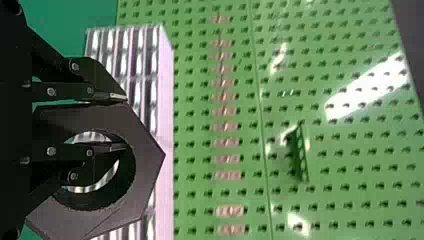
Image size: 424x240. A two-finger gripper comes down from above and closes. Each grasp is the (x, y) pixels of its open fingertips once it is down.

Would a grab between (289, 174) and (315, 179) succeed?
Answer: No

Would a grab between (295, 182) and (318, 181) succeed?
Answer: No

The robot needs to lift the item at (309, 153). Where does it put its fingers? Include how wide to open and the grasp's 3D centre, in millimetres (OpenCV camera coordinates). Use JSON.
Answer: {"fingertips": [[291, 151], [315, 150]], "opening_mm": 66, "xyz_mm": [254, 82, 604]}

